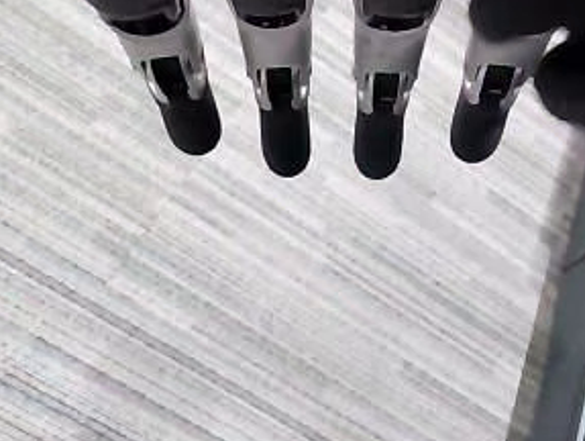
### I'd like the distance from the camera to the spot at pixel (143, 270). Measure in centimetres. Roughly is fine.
That's 59 cm.

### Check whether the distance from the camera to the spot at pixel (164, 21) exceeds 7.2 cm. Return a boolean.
true

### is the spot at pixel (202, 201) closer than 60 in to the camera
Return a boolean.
true

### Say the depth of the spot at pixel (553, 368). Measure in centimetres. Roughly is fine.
About 66 cm.

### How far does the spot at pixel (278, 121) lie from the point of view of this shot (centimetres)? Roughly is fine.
The camera is 17 cm from the spot at pixel (278, 121).

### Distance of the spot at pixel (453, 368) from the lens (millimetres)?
Around 651 mm.

